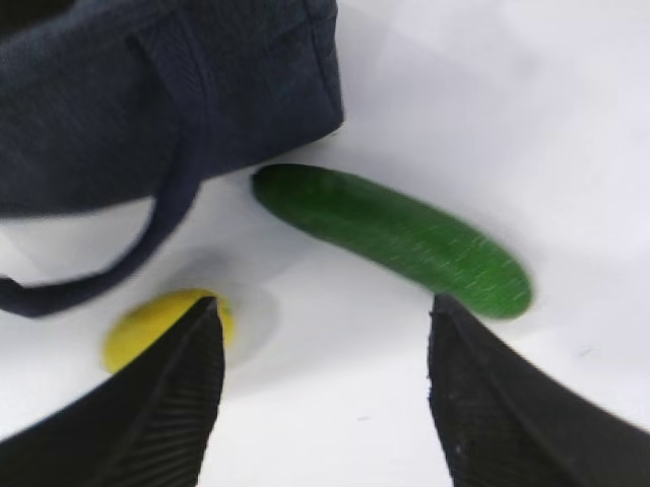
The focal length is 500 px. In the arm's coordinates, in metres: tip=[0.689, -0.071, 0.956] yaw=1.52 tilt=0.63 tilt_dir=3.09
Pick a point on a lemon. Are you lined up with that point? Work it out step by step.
Lemon: pixel (140, 327)
Going straight down, the gripper lands at: (318, 327)
Offset right in the image ≈ -0.089 m
Offset up in the image ≈ 0.001 m
Image right, in the arm's axes = (cos(yaw), sin(yaw)) = (cos(1.52), sin(1.52)) = (0.051, 0.999)
Image up, in the arm's axes = (-sin(yaw), cos(yaw)) = (-0.999, 0.051)
Move = offset right · image right + offset up · image up = -0.089 · (0.051, 0.999) + 0.001 · (-0.999, 0.051) = (-0.006, -0.089) m
Target = tip + move = (0.689, -0.071) + (-0.006, -0.089) = (0.683, -0.160) m
Length of the move = √((-0.006)² + (-0.089)²) = 0.089 m
Lined up (within 0.02 m)? 0.089 ≥ 0.02, so no
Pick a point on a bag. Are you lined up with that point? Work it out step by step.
Bag: pixel (134, 98)
Going straight down, the gripper lands at: (318, 327)
Offset right in the image ≈ -0.069 m
Offset up in the image ≈ 0.087 m
Image right, in the arm's axes = (cos(yaw), sin(yaw)) = (cos(1.52), sin(1.52)) = (0.051, 0.999)
Image up, in the arm's axes = (-sin(yaw), cos(yaw)) = (-0.999, 0.051)
Move = offset right · image right + offset up · image up = -0.069 · (0.051, 0.999) + 0.087 · (-0.999, 0.051) = (-0.090, -0.064) m
Target = tip + move = (0.689, -0.071) + (-0.090, -0.064) = (0.599, -0.135) m
Length of the move = √((-0.090)² + (-0.064)²) = 0.110 m
Lined up (within 0.02 m)? 0.110 ≥ 0.02, so no
